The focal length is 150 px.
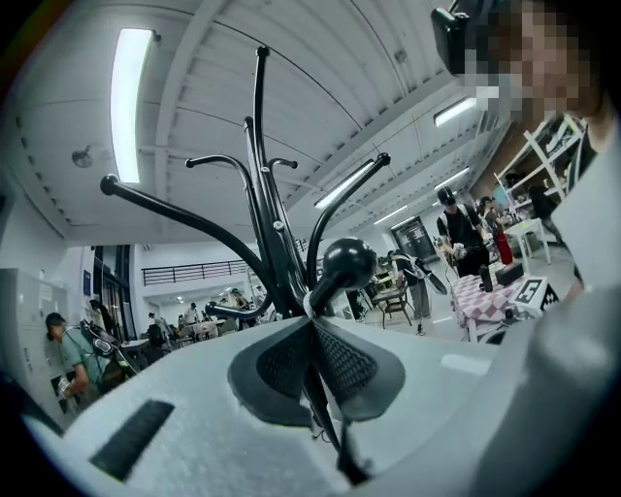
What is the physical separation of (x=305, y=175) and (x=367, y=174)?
2.192 metres

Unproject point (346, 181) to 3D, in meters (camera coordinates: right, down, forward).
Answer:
(0.530, -0.943, 2.019)

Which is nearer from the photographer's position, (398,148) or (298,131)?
(298,131)

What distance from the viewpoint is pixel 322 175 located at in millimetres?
2096

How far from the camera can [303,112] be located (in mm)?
1183

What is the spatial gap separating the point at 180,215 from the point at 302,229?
149.85 inches

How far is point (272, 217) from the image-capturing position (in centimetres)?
17.8

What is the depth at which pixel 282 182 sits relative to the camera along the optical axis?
6.973ft

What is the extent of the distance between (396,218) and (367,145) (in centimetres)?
371.8

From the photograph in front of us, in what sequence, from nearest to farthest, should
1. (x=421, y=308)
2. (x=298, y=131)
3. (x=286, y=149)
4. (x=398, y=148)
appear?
(x=298, y=131) → (x=286, y=149) → (x=398, y=148) → (x=421, y=308)

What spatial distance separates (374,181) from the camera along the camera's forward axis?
290.2 centimetres

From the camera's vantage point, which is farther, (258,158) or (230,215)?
(230,215)

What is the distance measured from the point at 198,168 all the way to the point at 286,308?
195.8cm

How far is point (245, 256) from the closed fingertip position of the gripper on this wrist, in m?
0.102

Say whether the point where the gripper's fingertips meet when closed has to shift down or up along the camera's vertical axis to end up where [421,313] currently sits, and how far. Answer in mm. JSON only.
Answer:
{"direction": "down", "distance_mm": 1460}

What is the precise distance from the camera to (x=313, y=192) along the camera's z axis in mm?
2555

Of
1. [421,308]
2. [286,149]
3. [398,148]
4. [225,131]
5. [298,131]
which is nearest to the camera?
[225,131]

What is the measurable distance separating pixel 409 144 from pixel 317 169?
5.737 feet

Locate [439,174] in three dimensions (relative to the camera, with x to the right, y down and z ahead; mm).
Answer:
(3785, -2097, 3253)

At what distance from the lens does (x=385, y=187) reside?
10.555 ft

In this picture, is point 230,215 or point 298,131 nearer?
point 298,131

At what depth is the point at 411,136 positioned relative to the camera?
1800mm

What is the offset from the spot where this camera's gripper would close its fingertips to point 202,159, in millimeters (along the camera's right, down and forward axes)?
(-244, -240, 140)

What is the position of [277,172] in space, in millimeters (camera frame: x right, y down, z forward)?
(-459, -1022, 1904)

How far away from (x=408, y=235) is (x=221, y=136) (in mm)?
6150

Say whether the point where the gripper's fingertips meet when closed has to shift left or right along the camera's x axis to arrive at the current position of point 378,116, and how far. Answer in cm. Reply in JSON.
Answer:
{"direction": "right", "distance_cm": 84.5}

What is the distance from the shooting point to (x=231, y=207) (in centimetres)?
221.8
